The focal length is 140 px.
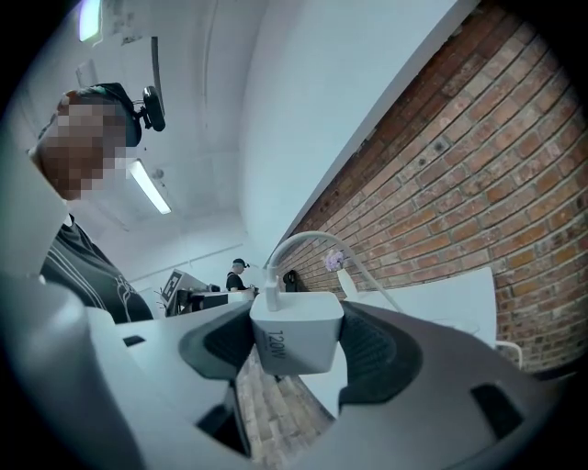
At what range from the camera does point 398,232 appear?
0.55m

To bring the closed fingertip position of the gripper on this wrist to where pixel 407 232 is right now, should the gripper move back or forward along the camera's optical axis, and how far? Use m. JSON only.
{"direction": "forward", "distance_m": 0.406}

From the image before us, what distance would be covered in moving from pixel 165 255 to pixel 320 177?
11.625 feet

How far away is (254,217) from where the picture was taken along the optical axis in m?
2.15

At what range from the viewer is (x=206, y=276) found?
2.60 metres

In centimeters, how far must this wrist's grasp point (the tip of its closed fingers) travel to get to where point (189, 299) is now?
17.3

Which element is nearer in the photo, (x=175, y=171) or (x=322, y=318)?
(x=322, y=318)

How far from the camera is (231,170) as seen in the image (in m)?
2.33

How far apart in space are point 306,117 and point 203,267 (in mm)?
3185

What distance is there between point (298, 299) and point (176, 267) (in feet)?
11.58

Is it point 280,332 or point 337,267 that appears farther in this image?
point 337,267

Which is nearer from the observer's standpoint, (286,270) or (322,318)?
(322,318)

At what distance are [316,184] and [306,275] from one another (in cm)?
109.4

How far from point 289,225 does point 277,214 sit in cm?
25.3

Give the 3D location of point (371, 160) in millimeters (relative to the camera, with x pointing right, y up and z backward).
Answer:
(364, 351, -560)

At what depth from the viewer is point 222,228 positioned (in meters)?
3.12

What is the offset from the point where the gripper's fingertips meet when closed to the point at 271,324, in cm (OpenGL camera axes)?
(-0.6, 0.1, 3.5)

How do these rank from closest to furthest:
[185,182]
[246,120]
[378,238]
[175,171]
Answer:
[378,238]
[246,120]
[175,171]
[185,182]

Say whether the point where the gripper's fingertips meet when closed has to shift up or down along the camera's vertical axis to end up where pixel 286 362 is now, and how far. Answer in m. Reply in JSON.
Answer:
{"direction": "down", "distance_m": 0.039}

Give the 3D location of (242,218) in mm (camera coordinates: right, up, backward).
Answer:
(-1325, 411, -3361)

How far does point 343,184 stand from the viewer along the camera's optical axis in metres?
0.76

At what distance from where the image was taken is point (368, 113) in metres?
0.37

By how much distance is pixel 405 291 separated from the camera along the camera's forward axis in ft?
1.72

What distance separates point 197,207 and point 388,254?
3532 mm

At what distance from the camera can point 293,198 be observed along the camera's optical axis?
1.00 metres

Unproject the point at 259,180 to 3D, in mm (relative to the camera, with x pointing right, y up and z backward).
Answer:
(-405, 624, -1517)

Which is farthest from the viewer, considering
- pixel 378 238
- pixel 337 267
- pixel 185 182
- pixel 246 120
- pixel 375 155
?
pixel 185 182
